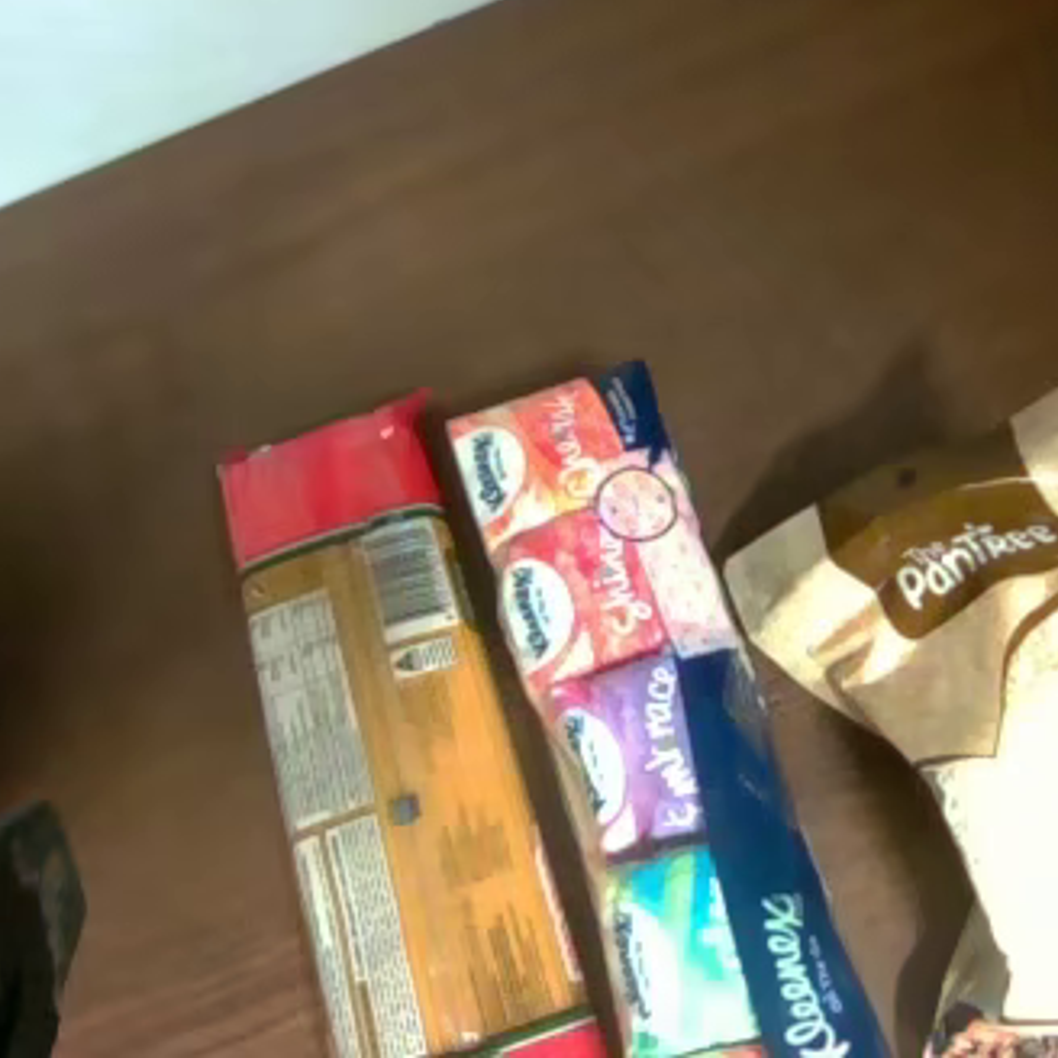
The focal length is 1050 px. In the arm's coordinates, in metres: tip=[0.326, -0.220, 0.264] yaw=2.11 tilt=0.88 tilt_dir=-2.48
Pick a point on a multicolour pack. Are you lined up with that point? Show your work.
Multicolour pack: pixel (724, 946)
Going straight down, the gripper lands at: (716, 929)
Offset right in the image ≈ 0.002 m
Offset up in the image ≈ -0.005 m
Image right, in the arm's axes = (cos(yaw), sin(yaw)) = (cos(2.11), sin(2.11)) = (-0.513, 0.858)
Image up, in the arm's axes = (-sin(yaw), cos(yaw)) = (-0.858, -0.513)
Move = offset right × image right + offset up × image up = 0.002 × (-0.513, 0.858) + (-0.005) × (-0.858, -0.513) = (0.003, 0.004) m
New position = tip + move = (0.326, -0.220) + (0.003, 0.004) = (0.329, -0.216) m
Distance to move = √(0.003² + 0.004²) = 0.005 m
Lined up (within 0.02 m)? 0.005 < 0.02, so yes
